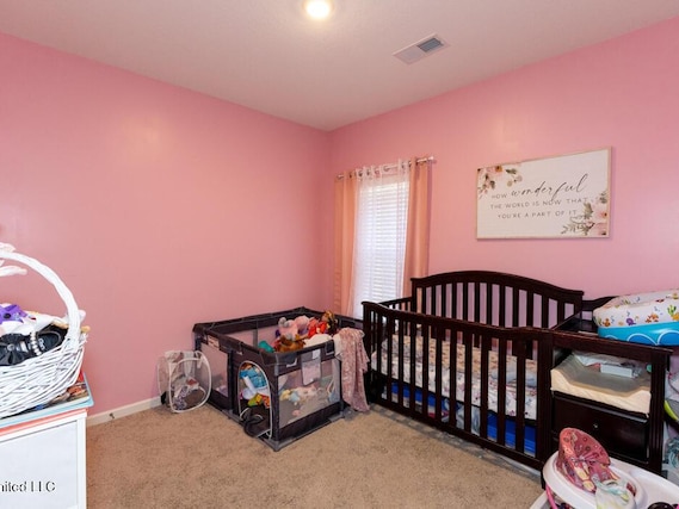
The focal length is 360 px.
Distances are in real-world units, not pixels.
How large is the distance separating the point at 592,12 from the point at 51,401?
2.71 metres

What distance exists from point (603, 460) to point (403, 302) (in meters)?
1.63

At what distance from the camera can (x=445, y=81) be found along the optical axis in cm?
263

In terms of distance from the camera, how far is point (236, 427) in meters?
2.33

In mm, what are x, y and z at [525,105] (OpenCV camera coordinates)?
(1238, -994, 2436)

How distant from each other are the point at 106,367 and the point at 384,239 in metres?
2.32

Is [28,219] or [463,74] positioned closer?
[28,219]

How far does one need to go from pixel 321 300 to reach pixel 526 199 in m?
2.17

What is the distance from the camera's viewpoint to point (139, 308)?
253 cm

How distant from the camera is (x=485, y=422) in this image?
199 centimetres

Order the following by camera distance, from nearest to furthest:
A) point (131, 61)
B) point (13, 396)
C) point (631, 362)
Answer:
point (13, 396), point (631, 362), point (131, 61)

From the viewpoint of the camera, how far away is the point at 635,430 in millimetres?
1589

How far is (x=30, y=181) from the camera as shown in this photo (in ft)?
6.90

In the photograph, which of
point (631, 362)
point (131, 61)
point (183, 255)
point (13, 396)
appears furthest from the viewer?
point (183, 255)

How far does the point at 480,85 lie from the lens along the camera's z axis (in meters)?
2.64

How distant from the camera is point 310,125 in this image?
3.58m

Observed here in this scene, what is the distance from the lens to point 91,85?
90.4 inches

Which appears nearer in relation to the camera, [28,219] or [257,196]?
[28,219]

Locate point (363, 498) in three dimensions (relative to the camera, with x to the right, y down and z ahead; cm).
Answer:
(11, 114, 169)

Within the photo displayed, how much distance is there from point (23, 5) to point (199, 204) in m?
1.42

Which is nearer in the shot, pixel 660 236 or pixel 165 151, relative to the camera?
pixel 660 236

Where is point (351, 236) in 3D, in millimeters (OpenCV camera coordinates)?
(110, -171, 3469)

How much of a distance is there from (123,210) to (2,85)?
0.89 metres
